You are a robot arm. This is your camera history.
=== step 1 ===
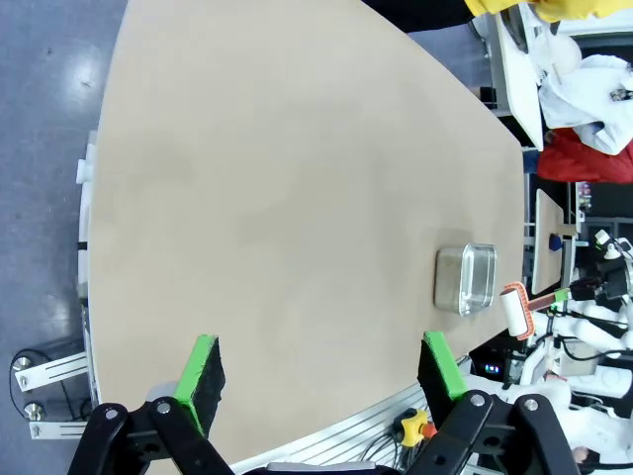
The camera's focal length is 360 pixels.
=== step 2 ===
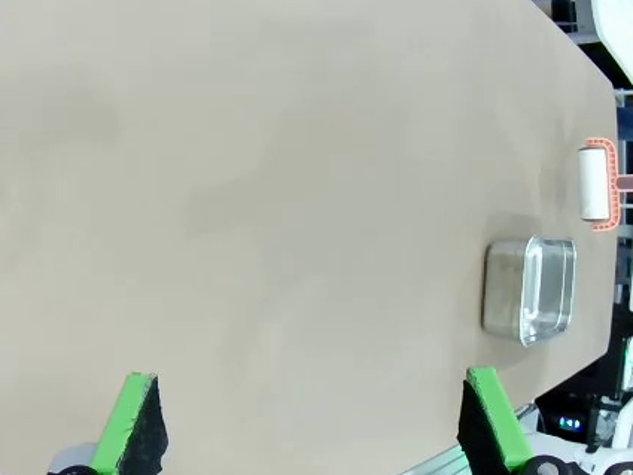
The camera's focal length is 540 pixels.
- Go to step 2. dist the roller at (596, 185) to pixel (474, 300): 29.4 centimetres
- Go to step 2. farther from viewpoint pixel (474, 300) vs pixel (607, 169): pixel (607, 169)
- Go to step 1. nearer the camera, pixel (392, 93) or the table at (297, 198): the table at (297, 198)
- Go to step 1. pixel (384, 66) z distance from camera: 48.3 centimetres
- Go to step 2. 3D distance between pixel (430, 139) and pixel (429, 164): 2.5 centimetres
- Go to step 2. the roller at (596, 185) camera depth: 71.0 centimetres
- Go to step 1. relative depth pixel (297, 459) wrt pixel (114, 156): 34.0 centimetres
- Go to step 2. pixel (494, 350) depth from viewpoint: 63.9 centimetres
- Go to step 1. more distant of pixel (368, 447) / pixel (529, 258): pixel (529, 258)
